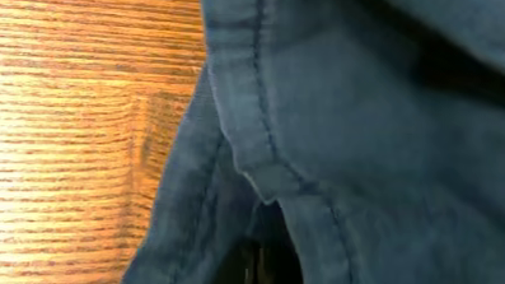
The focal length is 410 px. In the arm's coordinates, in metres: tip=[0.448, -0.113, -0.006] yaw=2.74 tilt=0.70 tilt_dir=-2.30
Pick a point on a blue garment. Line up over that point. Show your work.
Blue garment: pixel (428, 110)
Where the gripper would land: (248, 253)
Gap right in the picture ~ 0.054 m
Gap up in the picture ~ 0.040 m
Picture right, in the arm's axes = (cos(yaw), sin(yaw)) = (cos(2.74), sin(2.74)) = (-0.920, 0.391)
Picture up, in the arm's axes = (-sin(yaw), cos(yaw)) = (-0.391, -0.920)
Move = gap right * picture right + gap up * picture up = 0.054 * (-0.920, 0.391) + 0.040 * (-0.391, -0.920) = (-0.065, -0.016) m
Target = tip + move = (0.448, -0.113) + (-0.065, -0.016) = (0.383, -0.129) m
Distance to move = sqrt((-0.065)**2 + (-0.016)**2) = 0.067 m
Lined up to begin with (within 0.02 m)? 0.067 >= 0.02, so no
